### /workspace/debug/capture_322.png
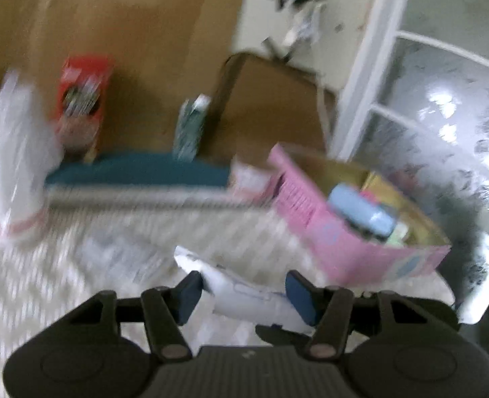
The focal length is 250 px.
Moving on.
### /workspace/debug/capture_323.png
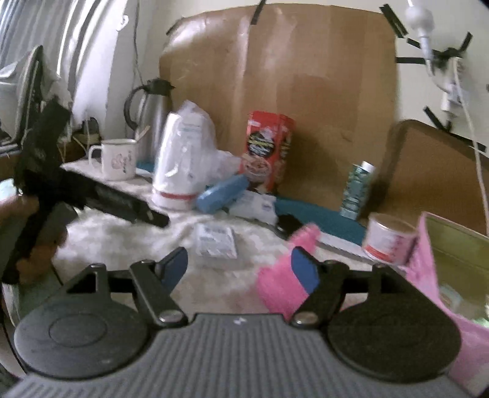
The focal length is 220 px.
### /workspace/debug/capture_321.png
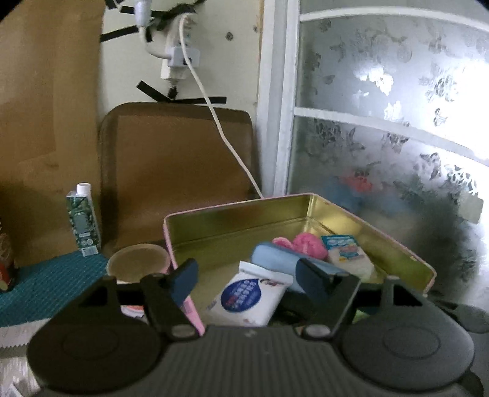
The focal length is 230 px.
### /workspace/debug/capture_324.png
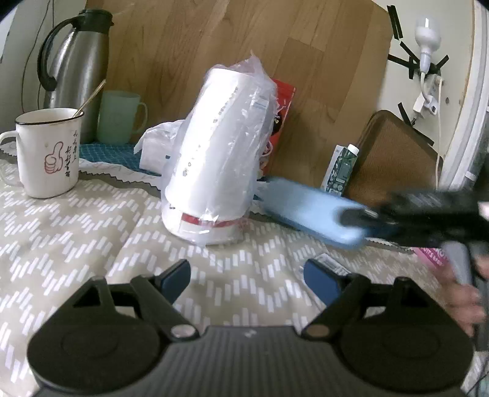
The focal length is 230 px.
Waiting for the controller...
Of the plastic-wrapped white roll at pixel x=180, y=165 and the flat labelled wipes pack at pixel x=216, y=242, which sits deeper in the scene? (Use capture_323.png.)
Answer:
The plastic-wrapped white roll is deeper.
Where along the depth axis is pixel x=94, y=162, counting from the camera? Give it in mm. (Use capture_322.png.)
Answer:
It's about 379 millimetres away.
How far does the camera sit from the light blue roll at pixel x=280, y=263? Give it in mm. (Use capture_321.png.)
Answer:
Around 295 millimetres.
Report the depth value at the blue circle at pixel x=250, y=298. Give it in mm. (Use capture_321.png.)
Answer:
About 245 millimetres.
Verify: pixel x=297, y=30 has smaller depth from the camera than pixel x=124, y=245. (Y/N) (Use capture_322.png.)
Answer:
N
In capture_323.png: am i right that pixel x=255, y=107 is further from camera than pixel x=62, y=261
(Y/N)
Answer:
Y
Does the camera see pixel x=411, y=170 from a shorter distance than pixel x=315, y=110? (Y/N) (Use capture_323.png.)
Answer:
Y
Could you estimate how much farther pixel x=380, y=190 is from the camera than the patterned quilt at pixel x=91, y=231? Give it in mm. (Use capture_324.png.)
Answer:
by 407 millimetres
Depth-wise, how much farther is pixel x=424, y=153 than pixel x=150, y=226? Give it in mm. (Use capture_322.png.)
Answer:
Pixel x=424, y=153 sits 255 millimetres further back.
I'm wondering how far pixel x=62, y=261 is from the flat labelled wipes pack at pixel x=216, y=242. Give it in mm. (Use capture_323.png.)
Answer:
Straight line: 184 millimetres.
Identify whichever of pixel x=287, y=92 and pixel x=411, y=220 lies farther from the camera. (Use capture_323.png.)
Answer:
That would be pixel x=287, y=92.
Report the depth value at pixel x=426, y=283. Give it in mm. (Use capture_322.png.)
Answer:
Close to 337 millimetres.
